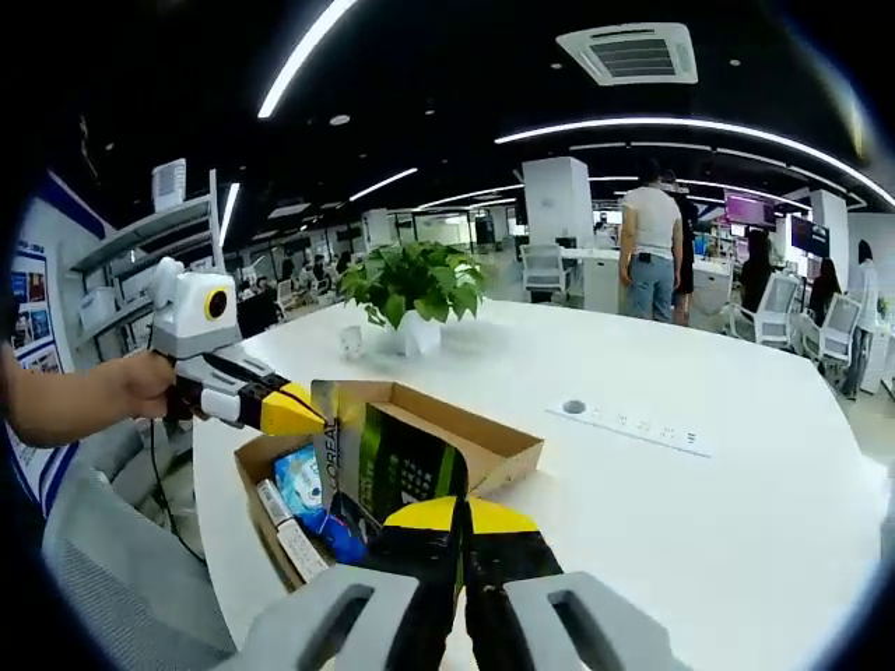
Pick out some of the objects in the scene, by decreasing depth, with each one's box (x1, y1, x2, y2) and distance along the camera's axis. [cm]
1. white office chair: [520, 245, 568, 292]; 314.0 cm
2. white cup: [340, 326, 362, 361]; 80.5 cm
3. green potted plant: [340, 242, 487, 355]; 67.0 cm
4. white power socket strip: [547, 400, 713, 459]; 41.2 cm
5. brown cardboard box: [235, 382, 543, 590]; 37.9 cm
6. blue plastic package: [274, 445, 366, 563]; 35.2 cm

